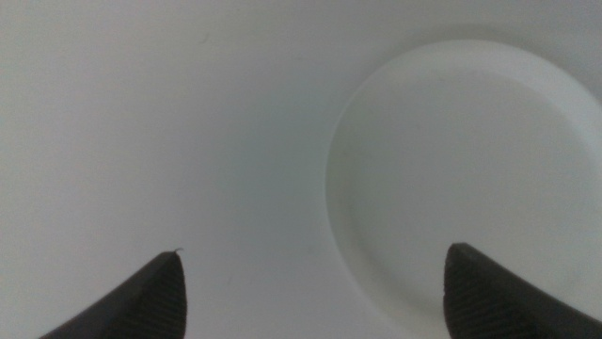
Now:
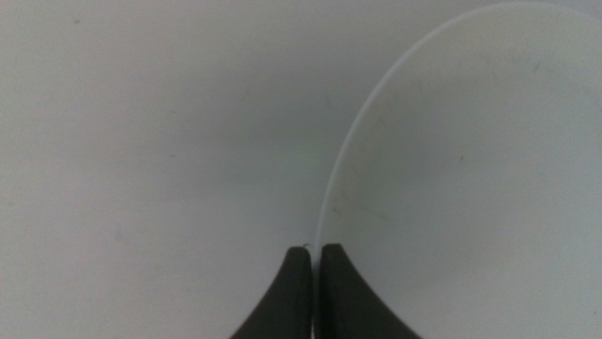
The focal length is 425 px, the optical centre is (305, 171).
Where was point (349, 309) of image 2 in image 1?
on the gripper
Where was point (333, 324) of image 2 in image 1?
on the gripper
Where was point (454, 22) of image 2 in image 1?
out of view
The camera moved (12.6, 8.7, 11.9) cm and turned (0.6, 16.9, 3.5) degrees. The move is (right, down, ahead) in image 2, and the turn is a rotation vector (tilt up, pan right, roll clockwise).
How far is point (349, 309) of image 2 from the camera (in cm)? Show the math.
Match in image 1: it moves with the camera, so can't triangulate
Depth by eye: about 8.3 cm
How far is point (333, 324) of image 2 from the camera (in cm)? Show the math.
Match in image 1: it moves with the camera, so can't triangulate
Depth by eye: about 8.7 cm
